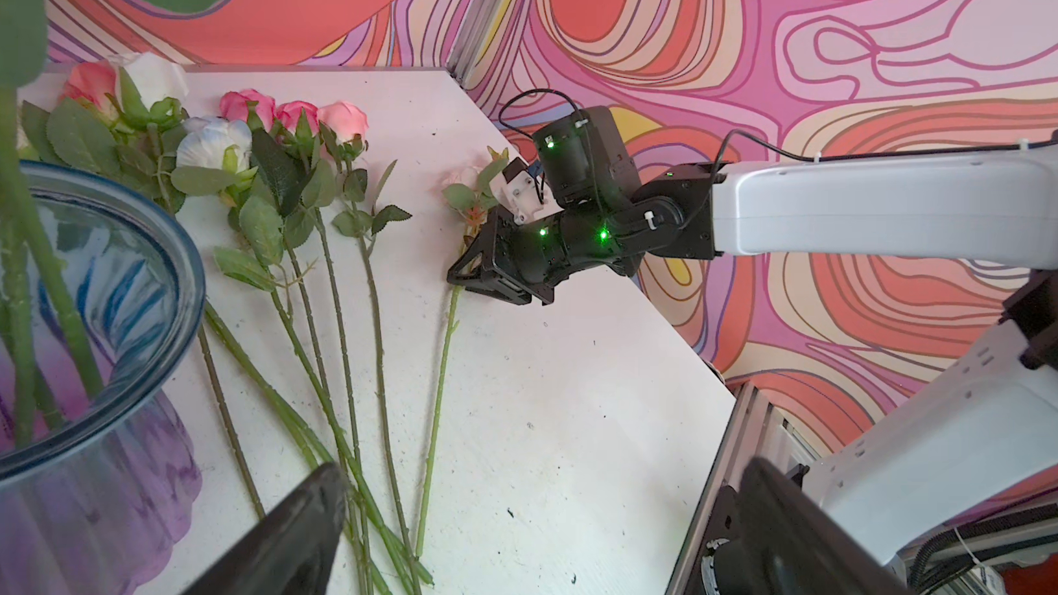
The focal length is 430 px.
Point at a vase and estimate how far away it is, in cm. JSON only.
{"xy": [48, 525], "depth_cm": 16.1}
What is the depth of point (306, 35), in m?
0.600
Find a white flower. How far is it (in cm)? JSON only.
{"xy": [212, 136], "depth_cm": 37.9}
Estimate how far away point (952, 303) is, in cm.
51.5
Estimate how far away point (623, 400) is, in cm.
52.1
